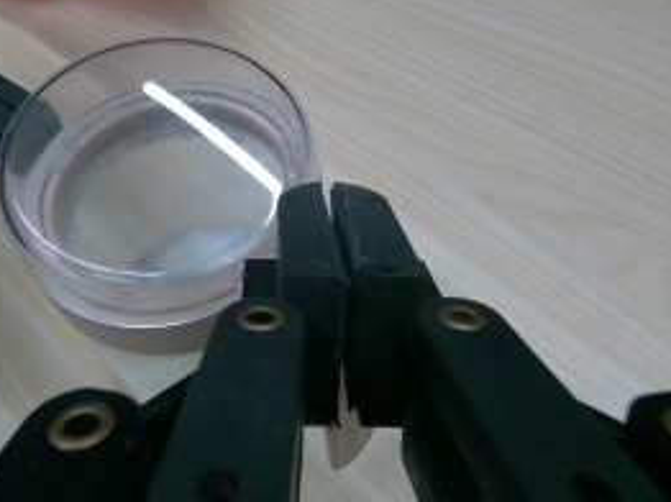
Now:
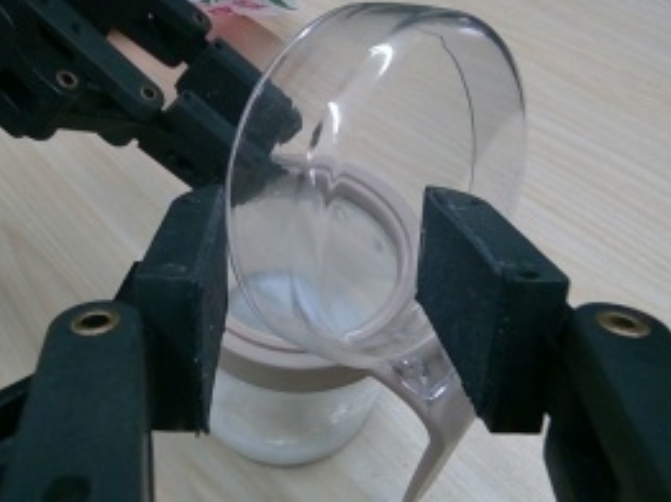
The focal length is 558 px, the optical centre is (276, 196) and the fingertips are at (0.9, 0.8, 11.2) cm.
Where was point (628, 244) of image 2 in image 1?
[615, 158]
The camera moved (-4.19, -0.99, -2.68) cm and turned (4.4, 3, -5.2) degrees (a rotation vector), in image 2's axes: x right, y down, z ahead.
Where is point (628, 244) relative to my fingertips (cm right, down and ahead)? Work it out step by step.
Match in image 1: (615, 158)
Lens distortion: small
With the camera's turn undone = (615, 158) rotated by (-4.4, -3, 5.2) degrees = (576, 230)
Shift in x = 576 − 628 = -52 px
Pixels from centre = 576 − 276 = 300 px
Depth = (focal length × move right − pixels from centre × move ahead) / shift = (558 × (-4.19) − 300 × (-2.68)) / (-52) = (-2338.02 − (-804)) / (-52) = -1534.02 / (-52) = 29.5 cm
Right of the camera ≈ 18.8 cm
Down from the camera ≈ 2.6 cm
Offset = (right, down, depth) − fingertips = (18.8, 2.6, 29.5) − (0.9, 0.8, 11.2) = (17.9, 1.8, 18.3) cm
Between the fingers? no
